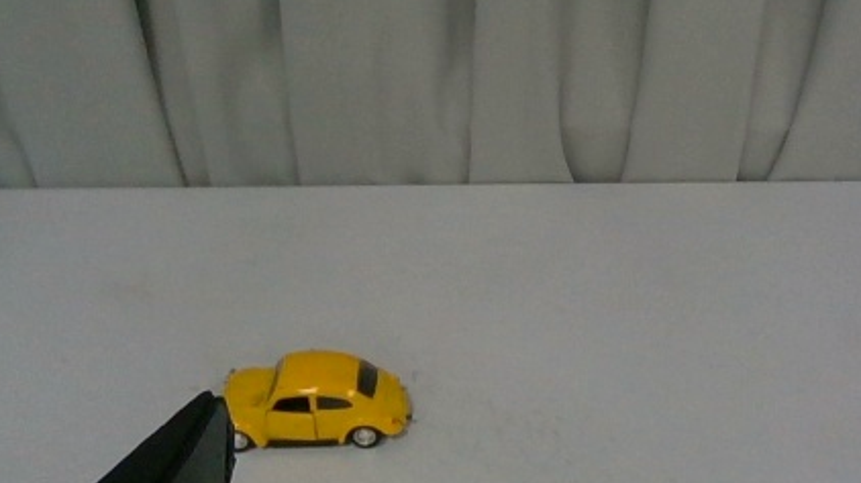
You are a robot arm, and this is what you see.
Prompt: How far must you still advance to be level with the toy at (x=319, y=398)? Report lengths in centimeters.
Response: Around 22.9cm.

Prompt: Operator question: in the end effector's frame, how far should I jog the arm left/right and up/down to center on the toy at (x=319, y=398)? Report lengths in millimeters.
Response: Left: 78mm and down: 213mm.

